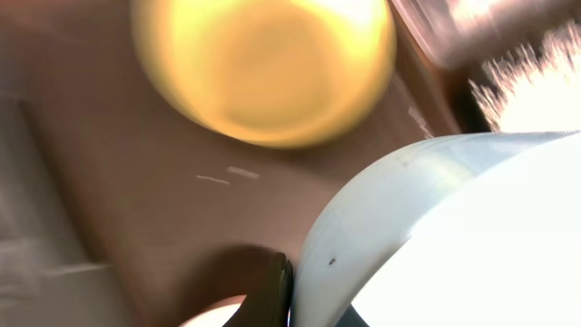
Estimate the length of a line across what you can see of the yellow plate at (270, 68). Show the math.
Actual size ≈ 19.4 cm
Edge pixels: (148, 73), (390, 73)
Size in the image = 390 - 148 = 242 px
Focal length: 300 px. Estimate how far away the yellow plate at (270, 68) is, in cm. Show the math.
Distance = focal length * actual size / size in the image = 300 * 19.4 / 242 = 24.0 cm
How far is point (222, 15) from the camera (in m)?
0.232
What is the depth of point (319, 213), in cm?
23.5
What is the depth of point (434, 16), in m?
0.239
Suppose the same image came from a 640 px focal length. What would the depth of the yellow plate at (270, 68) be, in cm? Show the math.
Distance = focal length * actual size / size in the image = 640 * 19.4 / 242 = 51.3 cm
